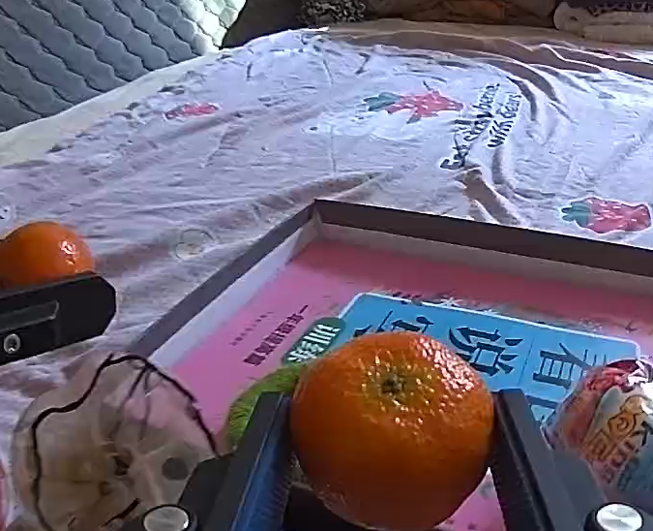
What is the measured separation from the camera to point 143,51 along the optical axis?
0.97m

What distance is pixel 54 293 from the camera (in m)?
0.15

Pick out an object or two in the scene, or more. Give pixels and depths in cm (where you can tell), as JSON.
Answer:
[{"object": "beige drawstring pouch", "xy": [102, 449], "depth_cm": 19.9}, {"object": "colourful wrapped ball", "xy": [629, 439], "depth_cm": 17.6}, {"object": "green ring", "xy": [261, 400]}]

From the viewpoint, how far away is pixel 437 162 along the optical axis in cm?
51.8

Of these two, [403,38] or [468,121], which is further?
[403,38]

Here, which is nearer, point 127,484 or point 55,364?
point 127,484

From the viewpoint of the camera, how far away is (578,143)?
0.54m

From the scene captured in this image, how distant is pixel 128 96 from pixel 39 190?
0.32 metres

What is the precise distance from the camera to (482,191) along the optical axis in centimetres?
46.1

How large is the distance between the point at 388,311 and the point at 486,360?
0.233ft

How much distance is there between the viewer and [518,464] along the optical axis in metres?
0.09

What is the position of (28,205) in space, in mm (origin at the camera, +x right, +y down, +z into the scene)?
(-272, -52, 491)

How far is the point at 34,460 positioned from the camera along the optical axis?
19.2cm

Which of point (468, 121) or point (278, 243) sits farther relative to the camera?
point (468, 121)

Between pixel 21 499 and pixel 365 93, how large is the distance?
601 millimetres

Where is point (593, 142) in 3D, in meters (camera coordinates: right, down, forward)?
(0.262, -0.122, 0.537)

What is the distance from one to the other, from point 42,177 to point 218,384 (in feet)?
1.21

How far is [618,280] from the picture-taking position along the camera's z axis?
1.081 ft
